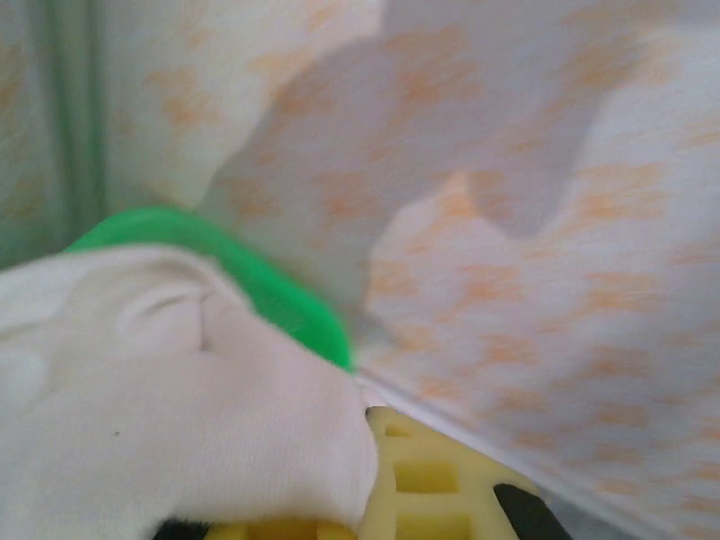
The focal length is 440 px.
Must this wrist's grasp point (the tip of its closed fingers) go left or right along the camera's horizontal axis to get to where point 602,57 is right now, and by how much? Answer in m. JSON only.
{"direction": "right", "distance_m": 0.127}

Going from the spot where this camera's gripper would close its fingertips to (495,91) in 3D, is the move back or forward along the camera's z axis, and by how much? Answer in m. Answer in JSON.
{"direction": "forward", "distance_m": 0.162}

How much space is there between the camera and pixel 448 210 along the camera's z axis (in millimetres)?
331

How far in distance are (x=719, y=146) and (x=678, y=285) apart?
11.3 cm

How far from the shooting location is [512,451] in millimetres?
566

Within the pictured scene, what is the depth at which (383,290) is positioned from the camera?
0.423 meters

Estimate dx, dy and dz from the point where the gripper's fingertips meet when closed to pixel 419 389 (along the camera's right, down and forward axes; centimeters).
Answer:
(7.7, 11.0, 44.4)

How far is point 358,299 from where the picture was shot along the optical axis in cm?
44.5

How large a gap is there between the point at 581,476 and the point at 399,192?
19.02 inches

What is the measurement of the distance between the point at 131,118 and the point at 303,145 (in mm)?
153

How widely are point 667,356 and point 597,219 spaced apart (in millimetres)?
163

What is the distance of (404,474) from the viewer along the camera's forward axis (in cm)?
7.1

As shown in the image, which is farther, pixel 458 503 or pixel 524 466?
pixel 524 466

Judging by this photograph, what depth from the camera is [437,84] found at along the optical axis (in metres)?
0.264

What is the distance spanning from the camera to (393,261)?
389 millimetres

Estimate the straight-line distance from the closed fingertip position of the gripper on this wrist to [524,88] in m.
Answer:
0.230

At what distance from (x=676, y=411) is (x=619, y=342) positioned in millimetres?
117

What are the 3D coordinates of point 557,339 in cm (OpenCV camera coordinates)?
(18.3, 6.1, 39.7)

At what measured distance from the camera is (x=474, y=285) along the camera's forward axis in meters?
0.380

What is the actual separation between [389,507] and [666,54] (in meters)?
0.258

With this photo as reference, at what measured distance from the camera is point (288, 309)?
434mm

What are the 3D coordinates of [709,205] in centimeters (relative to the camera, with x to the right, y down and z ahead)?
(21.5, -4.0, 26.6)

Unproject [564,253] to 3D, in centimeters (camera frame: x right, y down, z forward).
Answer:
(15.5, -1.3, 32.6)

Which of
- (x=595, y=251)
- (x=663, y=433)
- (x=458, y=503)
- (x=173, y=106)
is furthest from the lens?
(x=663, y=433)

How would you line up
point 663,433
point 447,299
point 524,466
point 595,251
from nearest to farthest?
point 595,251
point 447,299
point 663,433
point 524,466

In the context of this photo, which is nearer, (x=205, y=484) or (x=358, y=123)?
(x=205, y=484)

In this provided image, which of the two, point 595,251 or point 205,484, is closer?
point 205,484
